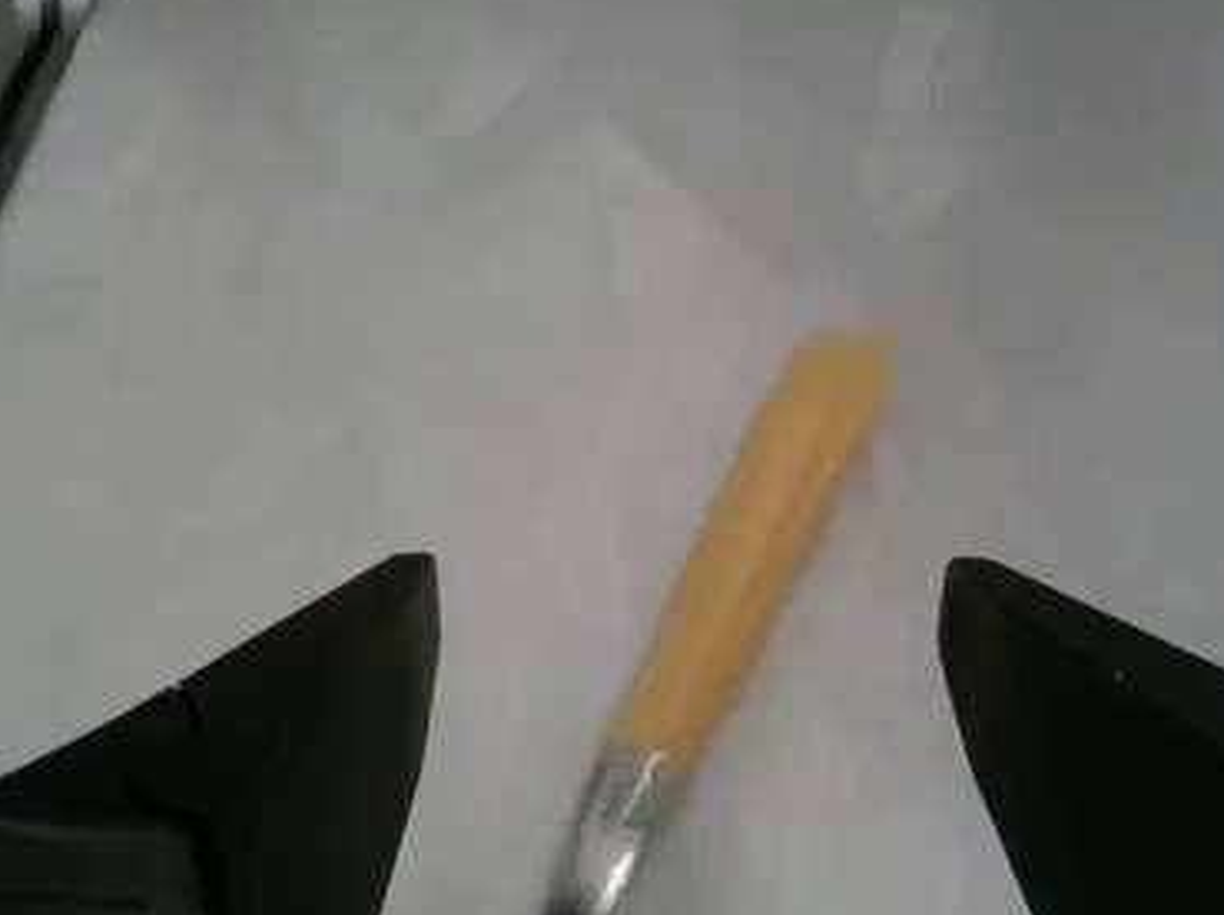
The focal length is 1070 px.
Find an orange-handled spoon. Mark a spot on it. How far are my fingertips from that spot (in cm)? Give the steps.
Where the fingertips would meet: at (696, 599), depth ≈ 10.9 cm
Orange-handled spoon: at (754, 555), depth ≈ 17.8 cm
Ahead = object depth - fingertip depth = 17.8 - 10.9 = 6.9 cm
Right of the fingertips ≈ 1.6 cm
Down from the fingertips ≈ 0.4 cm
Straight-line distance = sqrt(ahead^2 + right^2 + down^2) = sqrt(6.9^2 + 1.6^2 + 0.4^2) = 7.1 cm
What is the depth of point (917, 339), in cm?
22.7
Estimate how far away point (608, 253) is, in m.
0.243
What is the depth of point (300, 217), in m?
0.249
